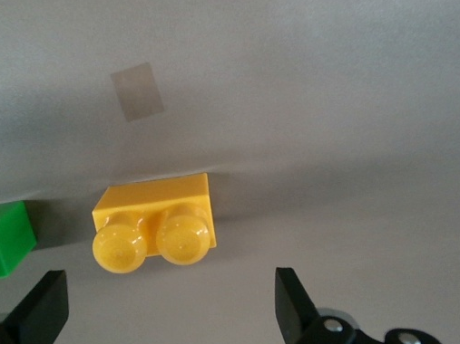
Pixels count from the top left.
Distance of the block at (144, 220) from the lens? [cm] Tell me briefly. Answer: The block at (144, 220) is at a depth of 18.4cm.
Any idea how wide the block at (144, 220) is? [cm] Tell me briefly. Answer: From the image, the width of the block at (144, 220) is estimated at 5.7cm.
